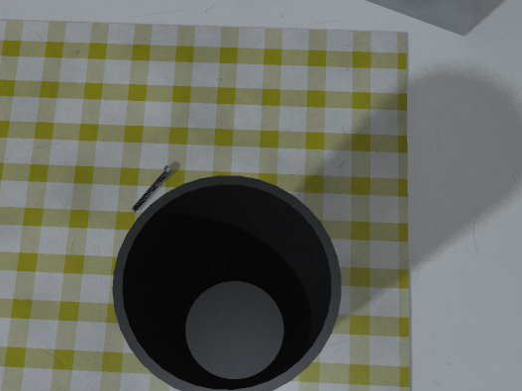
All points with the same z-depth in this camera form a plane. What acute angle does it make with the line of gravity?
about 72 degrees

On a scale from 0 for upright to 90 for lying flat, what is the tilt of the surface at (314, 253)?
about 6 degrees

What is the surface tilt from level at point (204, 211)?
about 84 degrees

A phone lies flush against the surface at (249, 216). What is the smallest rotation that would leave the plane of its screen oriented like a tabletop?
about 84 degrees

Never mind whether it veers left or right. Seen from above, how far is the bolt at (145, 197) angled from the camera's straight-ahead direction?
about 37 degrees

